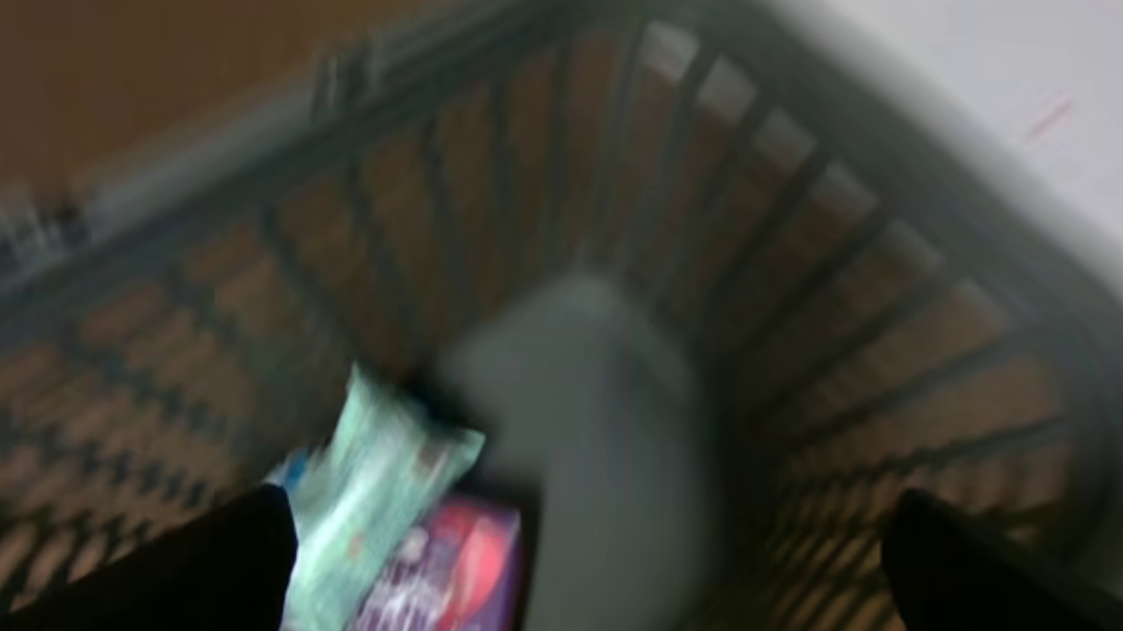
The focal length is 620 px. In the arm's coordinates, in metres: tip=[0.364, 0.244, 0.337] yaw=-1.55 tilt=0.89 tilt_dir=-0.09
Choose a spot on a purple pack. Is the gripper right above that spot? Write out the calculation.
Purple pack: pixel (439, 603)
Going straight down, the gripper lands at: (517, 568)
Offset right in the picture ≈ -0.043 m
Offset up in the picture ≈ -0.018 m
Picture right, in the arm's axes = (cos(yaw), sin(yaw)) = (cos(-1.55), sin(-1.55)) = (0.021, -1.000)
Picture up, in the arm's axes = (-sin(yaw), cos(yaw)) = (1.000, 0.021)
Move = offset right × picture right + offset up × picture up = -0.043 × (0.021, -1.000) + (-0.018) × (1.000, 0.021) = (-0.019, 0.043) m
Target = tip + move = (0.364, 0.244) + (-0.019, 0.043) = (0.345, 0.287) m
Distance to move = √((-0.019)² + 0.043²) = 0.047 m
Lined up (within 0.02 m)? 0.047 ≥ 0.02, so no
